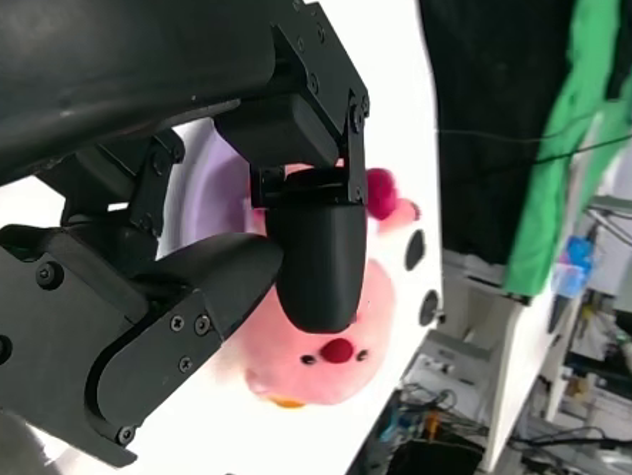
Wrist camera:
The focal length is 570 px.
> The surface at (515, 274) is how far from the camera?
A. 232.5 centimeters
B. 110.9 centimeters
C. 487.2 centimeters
B. 110.9 centimeters
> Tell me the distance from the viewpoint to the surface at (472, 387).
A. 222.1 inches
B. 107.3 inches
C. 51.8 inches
B. 107.3 inches
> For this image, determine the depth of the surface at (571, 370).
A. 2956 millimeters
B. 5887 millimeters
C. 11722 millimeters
A. 2956 millimeters
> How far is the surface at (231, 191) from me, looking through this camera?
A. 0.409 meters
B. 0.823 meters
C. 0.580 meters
A. 0.409 meters
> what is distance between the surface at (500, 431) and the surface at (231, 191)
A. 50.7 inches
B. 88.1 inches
A. 50.7 inches
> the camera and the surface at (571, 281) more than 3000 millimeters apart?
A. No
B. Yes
A. No
